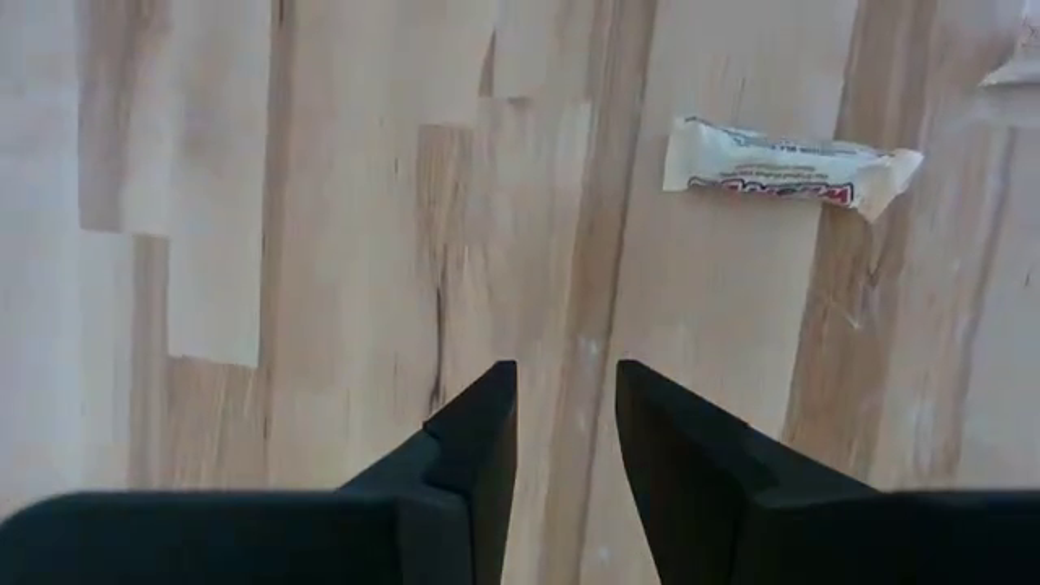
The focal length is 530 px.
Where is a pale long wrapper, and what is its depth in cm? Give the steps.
Location: (850, 176)
Opposite edges: (667, 152), (908, 187)
Size in pixels = √((908 − 667)² + (187 − 152)²) = 244 px
Physical size ≈ 9.2 cm
Distance from the camera = focal length × physical size ÷ size in pixels = 530 × 9.2 ÷ 244 = 20.0 cm
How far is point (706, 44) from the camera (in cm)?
20.7
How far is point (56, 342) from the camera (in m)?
0.254
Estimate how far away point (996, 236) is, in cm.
19.9
